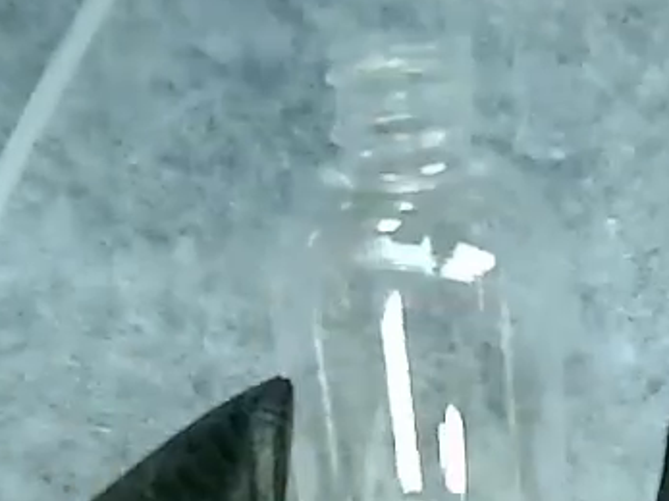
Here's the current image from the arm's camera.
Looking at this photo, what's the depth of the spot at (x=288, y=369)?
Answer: Depth: 15.0 cm.
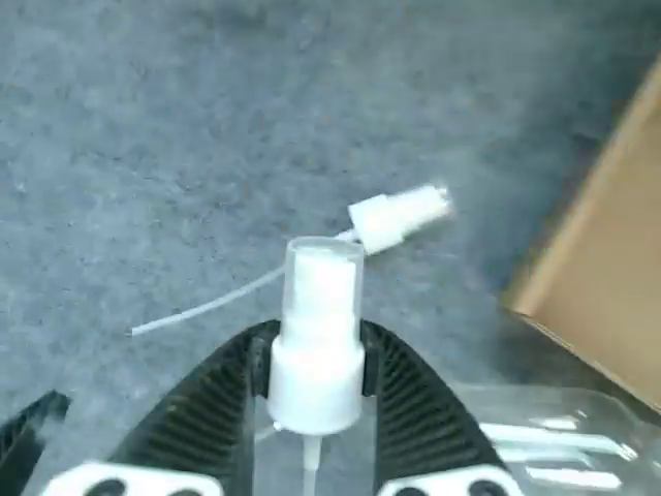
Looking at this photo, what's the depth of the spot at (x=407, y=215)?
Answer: Depth: 19.2 cm.
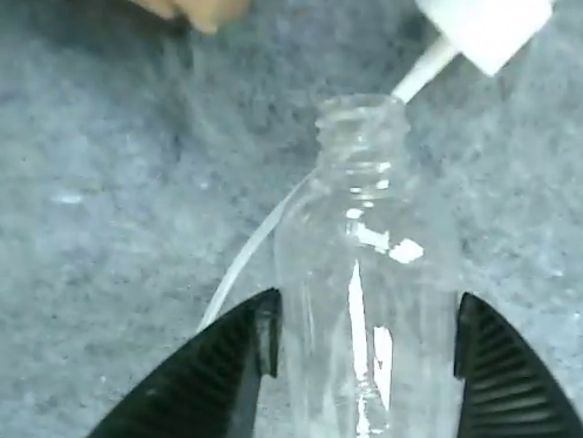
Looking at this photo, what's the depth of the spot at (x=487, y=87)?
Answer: Depth: 12.2 cm.
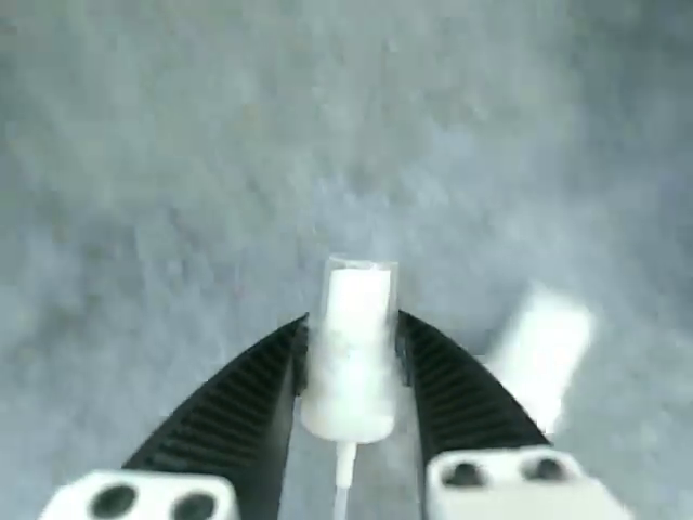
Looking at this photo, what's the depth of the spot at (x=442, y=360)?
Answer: Depth: 10.7 cm.
